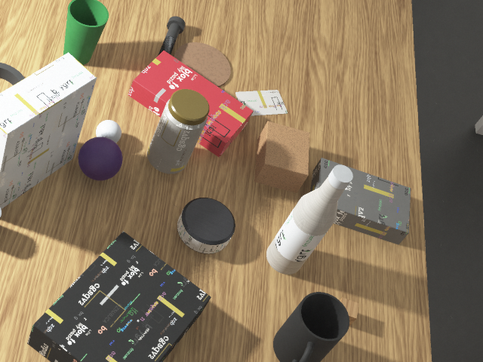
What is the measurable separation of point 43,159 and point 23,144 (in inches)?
3.83

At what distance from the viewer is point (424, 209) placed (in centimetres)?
264.3

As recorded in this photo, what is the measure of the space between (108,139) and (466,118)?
179.7 centimetres

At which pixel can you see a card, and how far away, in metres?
(263, 102), 1.623 metres

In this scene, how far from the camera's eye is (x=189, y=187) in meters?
1.464

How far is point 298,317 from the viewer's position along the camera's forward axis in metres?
1.267

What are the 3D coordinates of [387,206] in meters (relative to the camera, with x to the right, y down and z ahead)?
(0.241, 0.042, 1.523)

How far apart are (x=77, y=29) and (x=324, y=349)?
632 mm

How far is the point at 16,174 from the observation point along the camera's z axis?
1.285 m

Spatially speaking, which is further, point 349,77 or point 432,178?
point 432,178

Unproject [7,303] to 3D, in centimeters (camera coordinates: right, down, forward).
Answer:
(-31.8, 16.7, 125.1)

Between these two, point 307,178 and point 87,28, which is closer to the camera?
point 87,28

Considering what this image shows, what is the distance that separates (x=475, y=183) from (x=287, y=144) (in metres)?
1.408

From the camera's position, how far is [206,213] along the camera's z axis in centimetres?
140.1

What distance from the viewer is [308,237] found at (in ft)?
4.408

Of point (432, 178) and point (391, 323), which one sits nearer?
point (391, 323)

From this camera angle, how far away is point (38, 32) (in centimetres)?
154.9

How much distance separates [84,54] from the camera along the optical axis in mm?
1515
